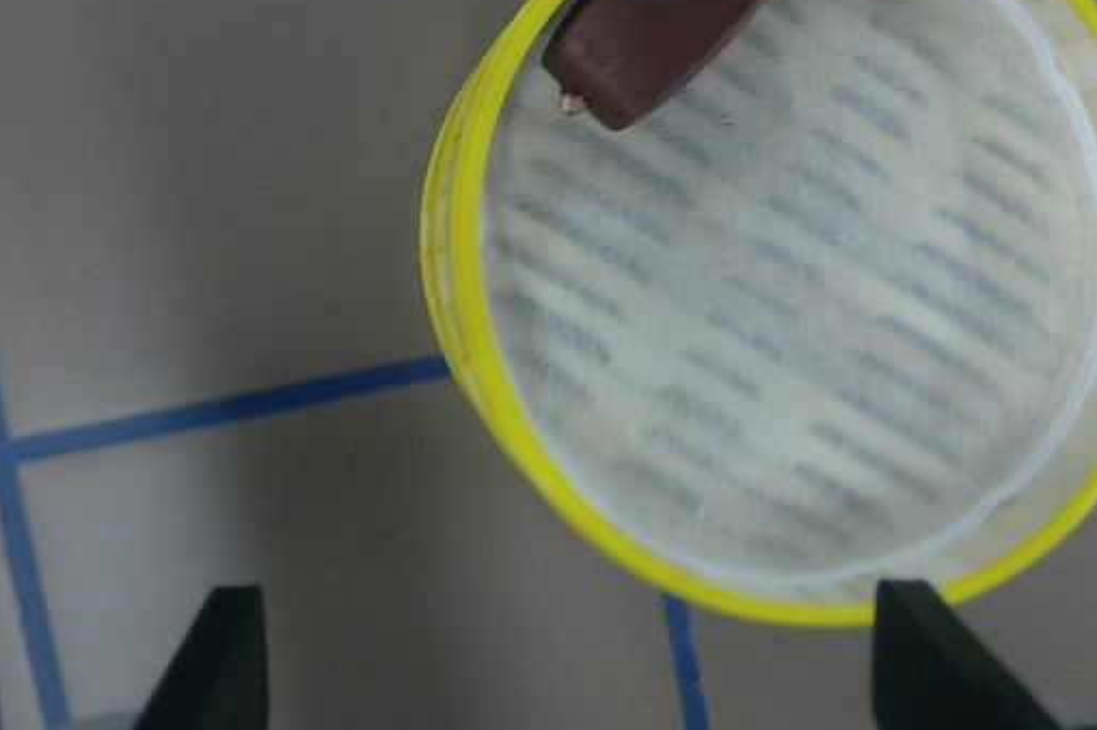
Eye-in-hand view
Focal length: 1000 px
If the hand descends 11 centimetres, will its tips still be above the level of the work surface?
Yes.
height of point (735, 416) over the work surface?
Its height is 8.6 centimetres.
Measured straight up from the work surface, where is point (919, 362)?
Its height is 8.7 centimetres.
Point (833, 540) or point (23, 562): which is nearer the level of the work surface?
It's point (23, 562).
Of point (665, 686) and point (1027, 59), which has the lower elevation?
Point (665, 686) is lower.
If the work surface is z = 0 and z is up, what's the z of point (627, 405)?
It's 8.7 centimetres up.
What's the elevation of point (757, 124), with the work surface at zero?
It's 8.7 centimetres up.
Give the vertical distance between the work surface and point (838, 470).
It's 8.6 centimetres up.
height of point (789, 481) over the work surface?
It's 8.6 centimetres up.
